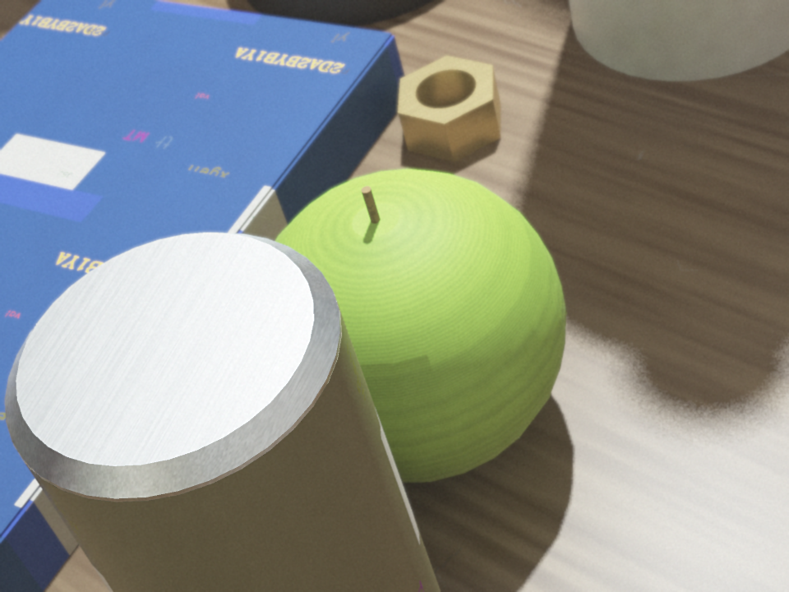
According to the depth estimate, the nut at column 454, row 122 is 18 in from the camera.
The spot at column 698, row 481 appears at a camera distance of 14 in.
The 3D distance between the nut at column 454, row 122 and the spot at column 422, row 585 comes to 8 in.
